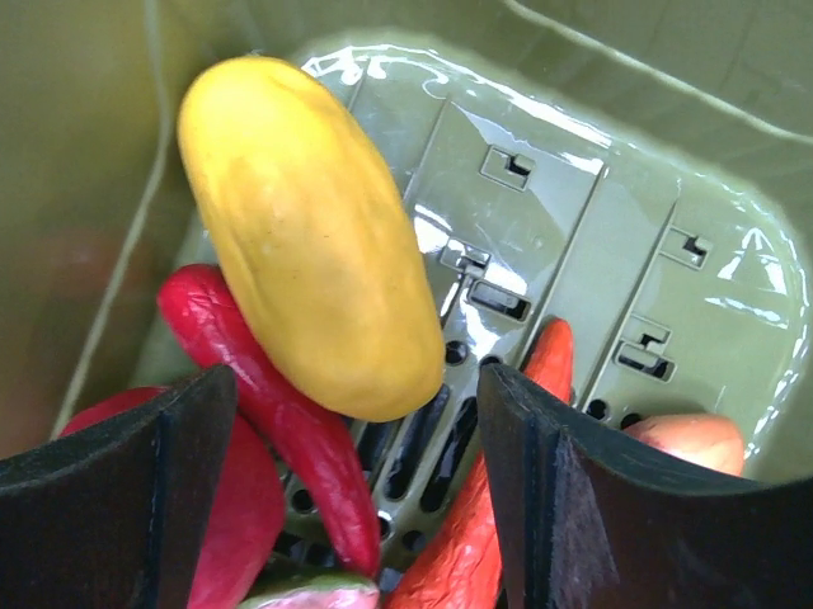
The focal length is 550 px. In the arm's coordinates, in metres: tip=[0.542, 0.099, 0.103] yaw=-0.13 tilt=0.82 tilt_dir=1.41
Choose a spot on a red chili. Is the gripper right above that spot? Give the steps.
Red chili: at (304, 430)
Where the gripper would land: (354, 368)
Offset right in the image ≈ -0.016 m
Offset up in the image ≈ -0.024 m
Image right, in the arm's axes = (cos(yaw), sin(yaw)) = (cos(-0.13), sin(-0.13)) = (0.992, -0.130)
Image up, in the arm's axes = (-sin(yaw), cos(yaw)) = (0.130, 0.992)
Move = offset right × image right + offset up × image up = -0.016 × (0.992, -0.130) + (-0.024) × (0.130, 0.992) = (-0.019, -0.022) m
Goal = tip + move = (0.542, 0.099) + (-0.019, -0.022) = (0.523, 0.077) m
Length of the move = √((-0.019)² + (-0.022)²) = 0.029 m
Lined up (within 0.02 m)? 0.029 ≥ 0.02, so no
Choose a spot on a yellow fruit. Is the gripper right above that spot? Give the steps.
Yellow fruit: at (296, 196)
Where the gripper would land: (354, 368)
Offset right in the image ≈ -0.015 m
Offset up in the image ≈ 0.047 m
Image right, in the arm's axes = (cos(yaw), sin(yaw)) = (cos(-0.13), sin(-0.13)) = (0.992, -0.130)
Image up, in the arm's axes = (-sin(yaw), cos(yaw)) = (0.130, 0.992)
Move = offset right × image right + offset up × image up = -0.015 × (0.992, -0.130) + 0.047 × (0.130, 0.992) = (-0.009, 0.049) m
Goal = tip + move = (0.542, 0.099) + (-0.009, 0.049) = (0.533, 0.148) m
Length of the move = √((-0.009)² + 0.049²) = 0.050 m
Lined up (within 0.02 m)? 0.050 ≥ 0.02, so no
